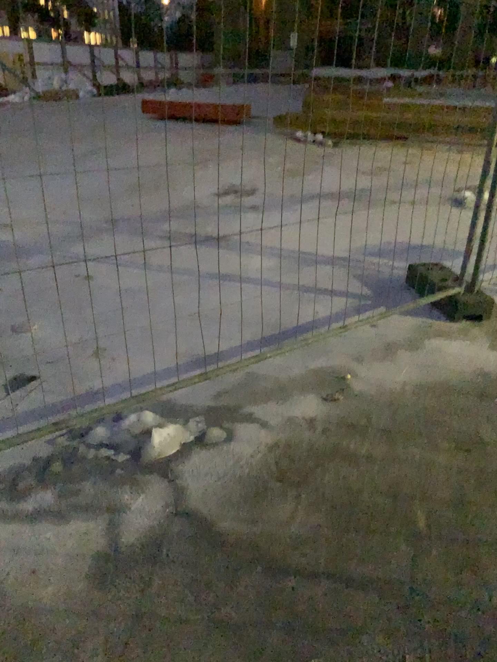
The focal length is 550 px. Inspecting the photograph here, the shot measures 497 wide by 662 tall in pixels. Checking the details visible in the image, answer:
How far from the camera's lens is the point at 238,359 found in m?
2.72

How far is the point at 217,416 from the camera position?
2.29 metres

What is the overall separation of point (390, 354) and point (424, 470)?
859 millimetres

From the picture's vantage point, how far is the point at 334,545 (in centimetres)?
170

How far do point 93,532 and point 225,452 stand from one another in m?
0.56

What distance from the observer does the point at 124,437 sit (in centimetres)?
216

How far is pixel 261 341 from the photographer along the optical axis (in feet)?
9.39

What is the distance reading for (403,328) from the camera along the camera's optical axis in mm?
3018

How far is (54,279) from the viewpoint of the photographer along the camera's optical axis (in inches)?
97.0

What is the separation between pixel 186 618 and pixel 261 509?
0.45 m

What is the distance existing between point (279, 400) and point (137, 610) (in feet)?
3.61

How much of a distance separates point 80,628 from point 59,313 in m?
1.33

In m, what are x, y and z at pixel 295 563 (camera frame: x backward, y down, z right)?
(-1.64, 0.72, 0.14)

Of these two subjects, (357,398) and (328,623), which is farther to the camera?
(357,398)

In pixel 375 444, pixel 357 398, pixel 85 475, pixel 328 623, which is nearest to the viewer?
pixel 328 623

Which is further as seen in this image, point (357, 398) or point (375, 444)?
point (357, 398)

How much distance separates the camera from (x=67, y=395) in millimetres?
2367

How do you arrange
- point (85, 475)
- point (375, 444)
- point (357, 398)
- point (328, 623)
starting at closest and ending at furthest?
1. point (328, 623)
2. point (85, 475)
3. point (375, 444)
4. point (357, 398)

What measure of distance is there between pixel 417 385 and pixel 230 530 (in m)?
1.20

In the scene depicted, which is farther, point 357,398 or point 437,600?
point 357,398

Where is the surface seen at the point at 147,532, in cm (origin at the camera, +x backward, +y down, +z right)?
(-174, 66, -32)

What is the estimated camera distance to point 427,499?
188 cm

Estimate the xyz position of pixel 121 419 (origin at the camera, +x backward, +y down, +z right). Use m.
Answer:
(-2.26, 0.39, -0.52)
